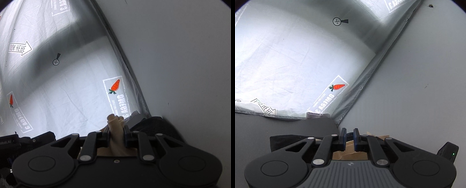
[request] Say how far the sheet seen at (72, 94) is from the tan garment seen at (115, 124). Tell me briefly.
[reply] Looks like 34.9 cm.
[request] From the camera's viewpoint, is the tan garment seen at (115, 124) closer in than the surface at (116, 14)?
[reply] yes
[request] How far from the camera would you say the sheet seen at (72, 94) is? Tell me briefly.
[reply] I'd estimate 41.4 cm.
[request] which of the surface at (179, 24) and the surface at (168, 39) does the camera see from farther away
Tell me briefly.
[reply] The surface at (168, 39), by depth.
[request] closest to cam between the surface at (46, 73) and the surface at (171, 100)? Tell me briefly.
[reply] It looks like the surface at (171, 100) is nearer.
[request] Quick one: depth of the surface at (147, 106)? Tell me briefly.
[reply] It's roughly 43.8 cm from the lens.
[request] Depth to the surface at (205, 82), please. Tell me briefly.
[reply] About 9.1 cm from the camera.
